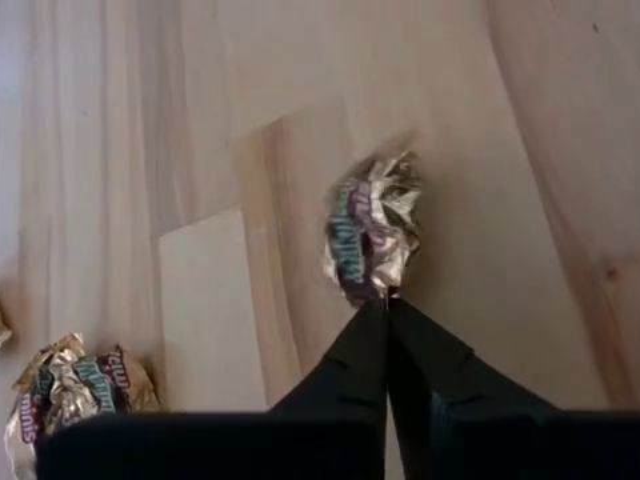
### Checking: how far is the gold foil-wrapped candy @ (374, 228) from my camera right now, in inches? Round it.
4 in

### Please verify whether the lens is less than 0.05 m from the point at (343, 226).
No

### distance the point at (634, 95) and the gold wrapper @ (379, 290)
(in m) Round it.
0.08 m

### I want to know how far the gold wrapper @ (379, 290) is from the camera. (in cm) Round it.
11 cm

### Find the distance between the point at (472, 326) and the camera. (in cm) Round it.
11 cm

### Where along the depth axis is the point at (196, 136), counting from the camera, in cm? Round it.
17 cm

